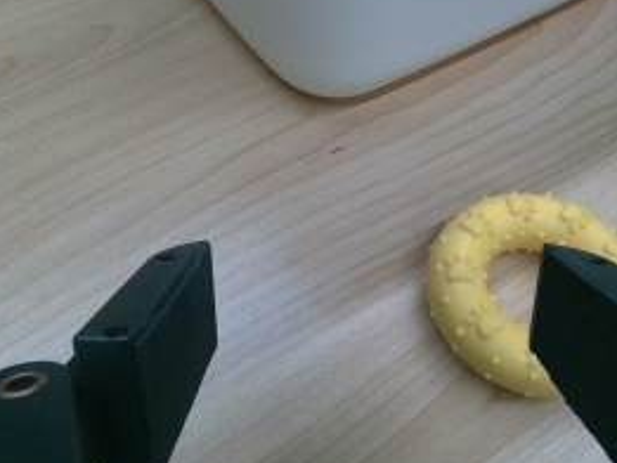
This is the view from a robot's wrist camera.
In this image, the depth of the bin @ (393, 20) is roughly 185 mm.
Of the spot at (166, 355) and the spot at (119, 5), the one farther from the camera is the spot at (119, 5).
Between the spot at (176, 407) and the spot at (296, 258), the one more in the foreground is the spot at (176, 407).
